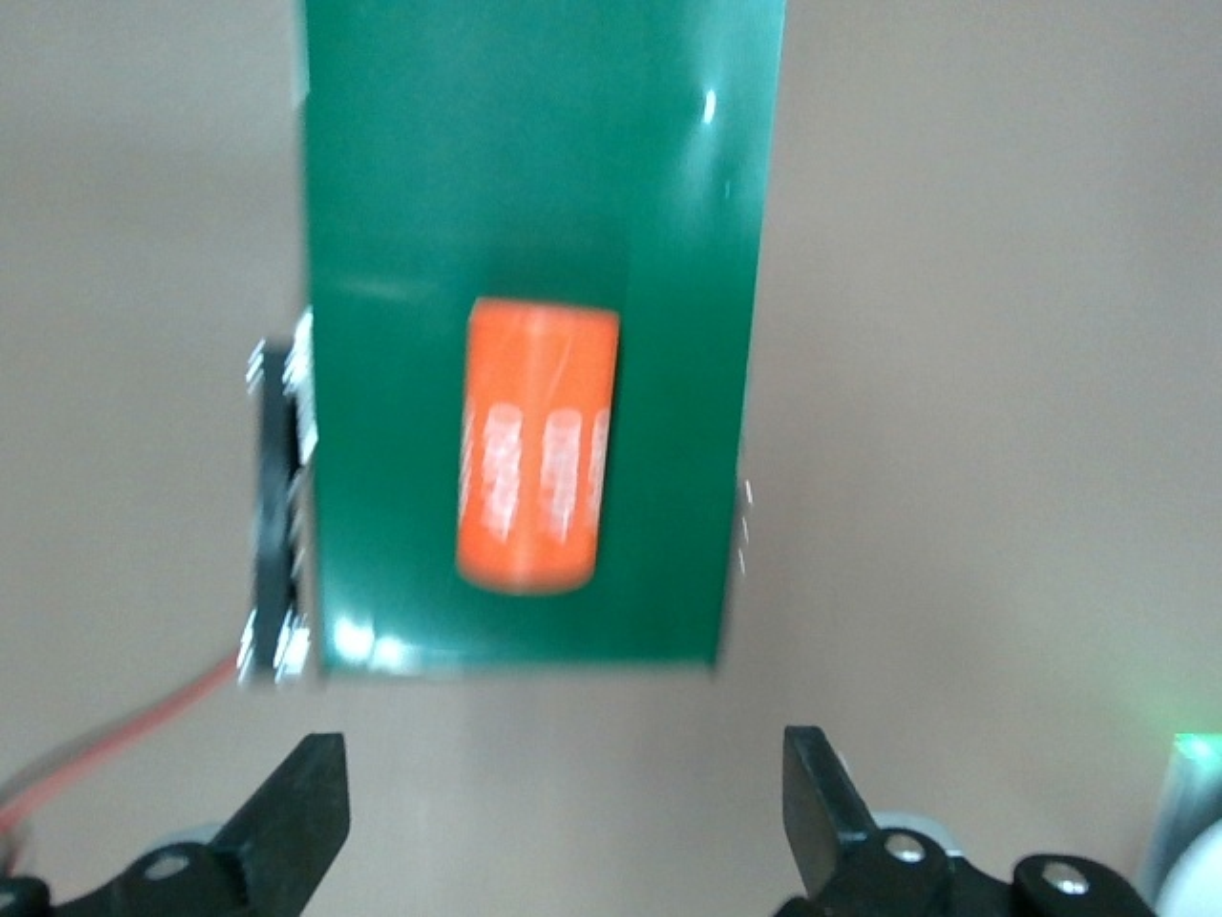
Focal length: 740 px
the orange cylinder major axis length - 10.0 centimetres
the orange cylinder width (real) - 4.8 centimetres
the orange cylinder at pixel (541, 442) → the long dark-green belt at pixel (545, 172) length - 8.6 centimetres
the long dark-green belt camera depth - 23.7 centimetres
